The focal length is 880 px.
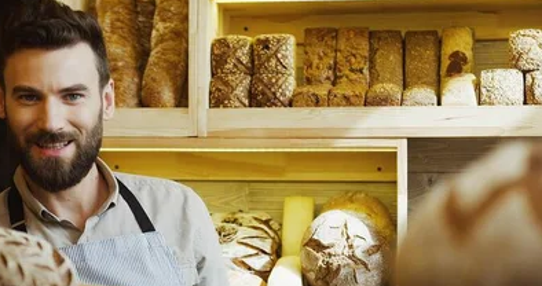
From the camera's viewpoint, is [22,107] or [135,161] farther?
[135,161]

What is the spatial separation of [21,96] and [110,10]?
0.89m

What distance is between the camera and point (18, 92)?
1844 mm

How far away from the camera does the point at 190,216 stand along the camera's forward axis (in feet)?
6.87

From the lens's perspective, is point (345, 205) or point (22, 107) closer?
point (22, 107)

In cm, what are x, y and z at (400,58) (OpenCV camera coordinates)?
(39, -25, 266)

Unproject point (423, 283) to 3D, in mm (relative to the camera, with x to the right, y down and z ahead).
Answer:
(69, 64, 404)

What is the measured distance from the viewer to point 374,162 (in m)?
2.88

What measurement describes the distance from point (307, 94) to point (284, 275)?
20.7 inches

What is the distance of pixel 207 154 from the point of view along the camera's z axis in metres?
2.94

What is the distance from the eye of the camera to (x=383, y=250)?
2.49 m

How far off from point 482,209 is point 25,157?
1599 mm

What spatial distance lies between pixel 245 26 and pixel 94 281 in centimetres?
140

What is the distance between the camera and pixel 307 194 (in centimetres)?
295

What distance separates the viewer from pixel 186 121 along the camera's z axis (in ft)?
8.45

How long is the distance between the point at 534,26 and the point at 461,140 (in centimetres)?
42

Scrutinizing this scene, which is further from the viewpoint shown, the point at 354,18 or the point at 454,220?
the point at 354,18

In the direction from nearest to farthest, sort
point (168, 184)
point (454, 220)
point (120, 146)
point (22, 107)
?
1. point (454, 220)
2. point (22, 107)
3. point (168, 184)
4. point (120, 146)

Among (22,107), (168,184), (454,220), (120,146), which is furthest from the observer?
(120,146)

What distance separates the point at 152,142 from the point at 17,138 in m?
0.76

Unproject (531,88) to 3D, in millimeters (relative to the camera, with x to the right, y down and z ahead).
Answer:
(716, -149, 2474)

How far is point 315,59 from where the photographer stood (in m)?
2.67

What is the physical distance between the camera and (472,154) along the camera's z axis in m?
2.89
